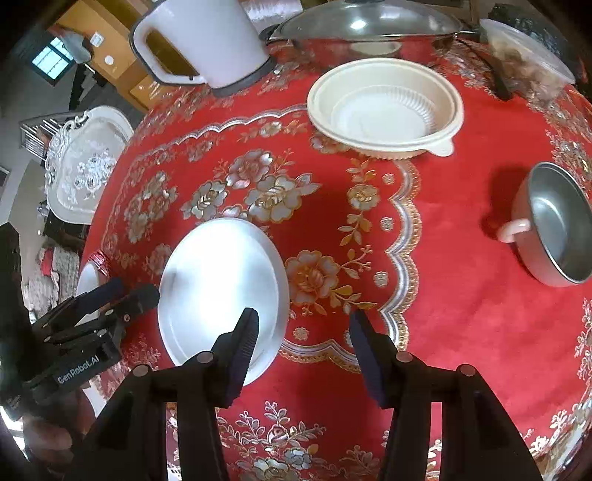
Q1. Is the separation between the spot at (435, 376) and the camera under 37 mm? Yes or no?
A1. no

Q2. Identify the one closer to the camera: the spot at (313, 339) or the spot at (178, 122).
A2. The nearer one is the spot at (313, 339).

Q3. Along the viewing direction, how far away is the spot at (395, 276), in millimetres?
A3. Close to 163 mm.

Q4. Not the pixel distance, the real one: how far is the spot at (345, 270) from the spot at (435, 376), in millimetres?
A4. My estimate is 116 mm.

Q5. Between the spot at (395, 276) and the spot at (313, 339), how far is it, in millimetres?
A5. Looks like 80 mm.

